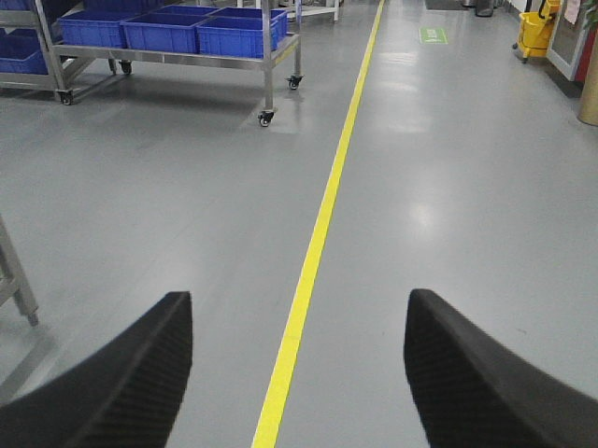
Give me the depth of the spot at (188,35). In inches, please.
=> 107.7
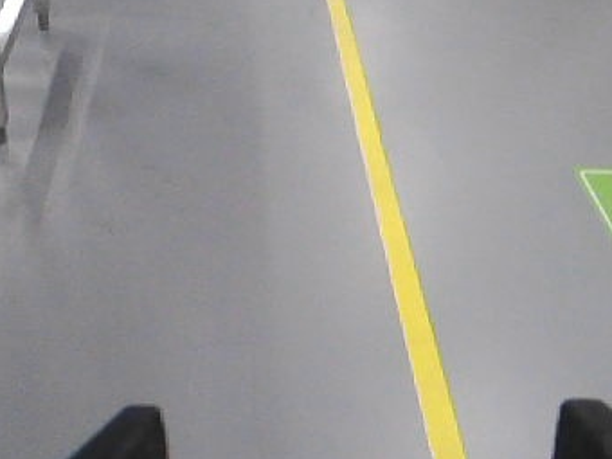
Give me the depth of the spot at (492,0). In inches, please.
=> 113.9
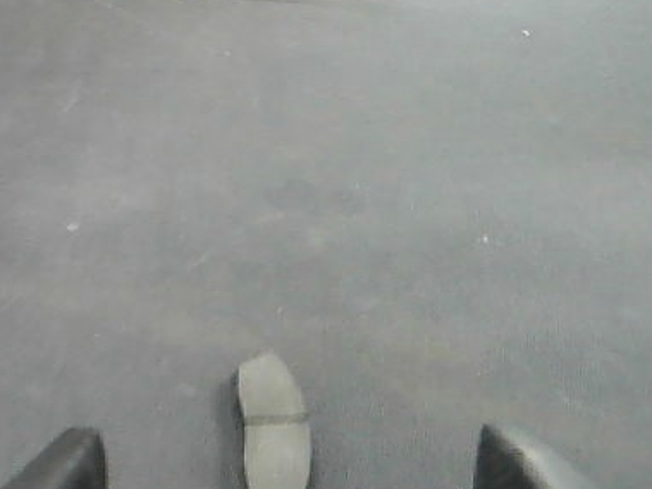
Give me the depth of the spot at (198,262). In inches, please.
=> 20.8
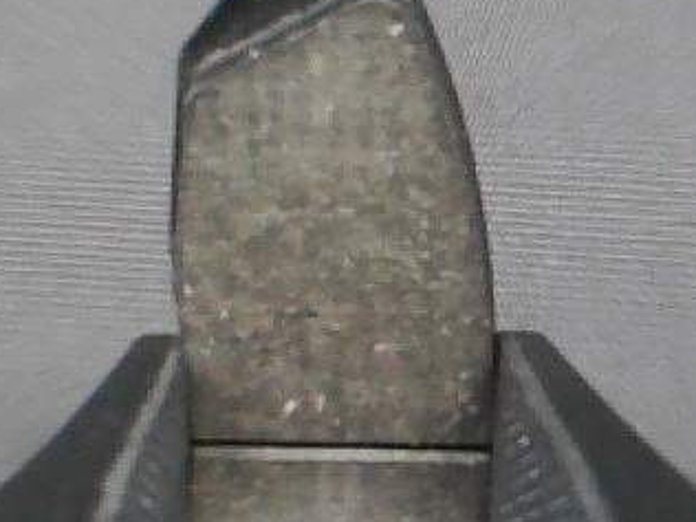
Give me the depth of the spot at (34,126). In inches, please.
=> 11.3
